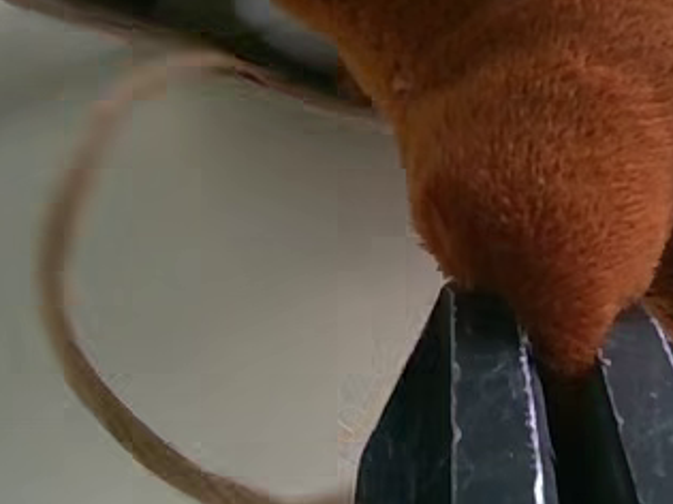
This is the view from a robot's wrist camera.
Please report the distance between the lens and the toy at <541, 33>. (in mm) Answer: 92 millimeters.
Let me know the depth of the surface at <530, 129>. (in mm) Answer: 84 millimeters.
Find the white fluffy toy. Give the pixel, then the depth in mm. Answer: This photo doesn't show any white fluffy toy.
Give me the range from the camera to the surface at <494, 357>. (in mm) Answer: 71 millimeters.
